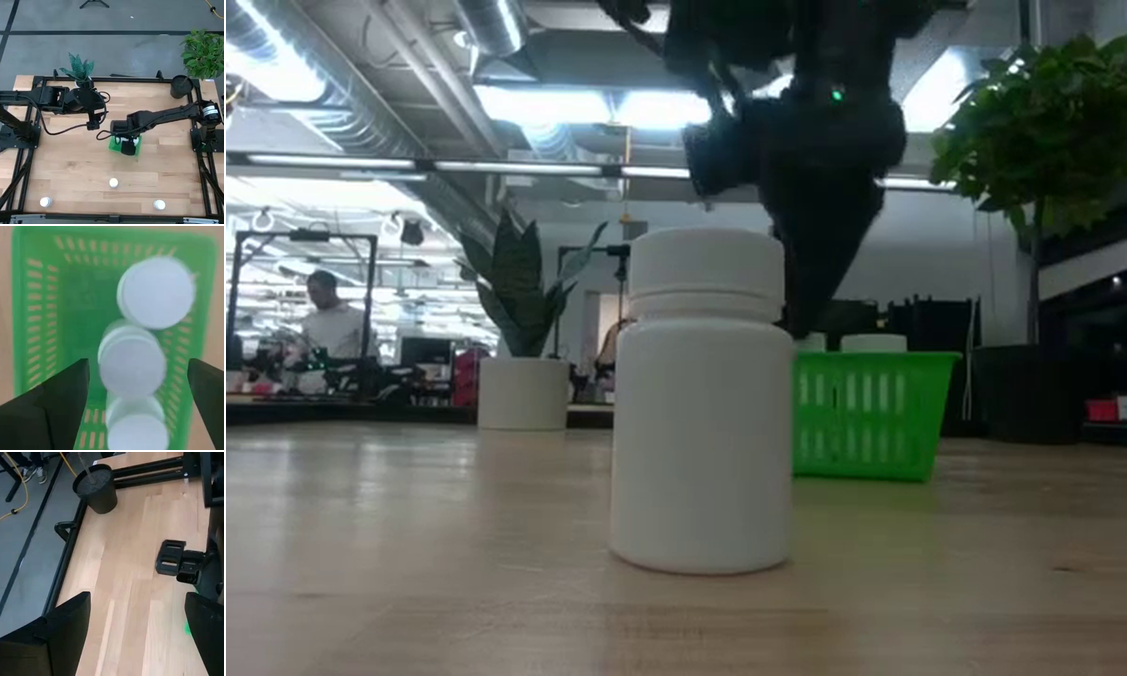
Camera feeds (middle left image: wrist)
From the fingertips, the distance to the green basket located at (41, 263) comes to 10.9 cm.
